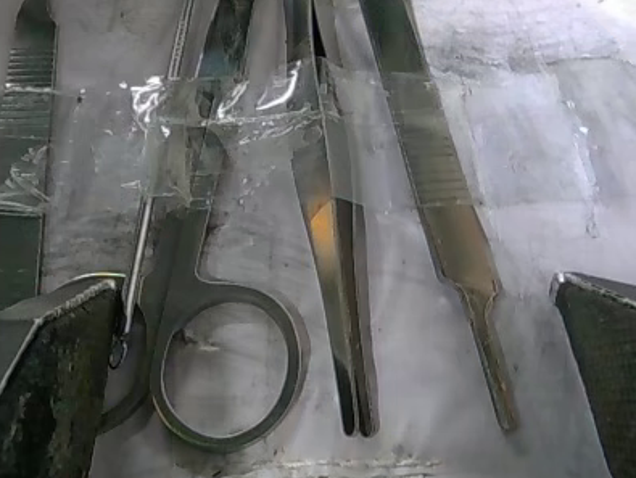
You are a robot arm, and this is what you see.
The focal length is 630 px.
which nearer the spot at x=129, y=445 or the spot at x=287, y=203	the spot at x=129, y=445
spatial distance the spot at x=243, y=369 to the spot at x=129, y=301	2.2cm
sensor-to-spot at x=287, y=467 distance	9.3cm
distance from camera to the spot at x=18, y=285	10.4cm
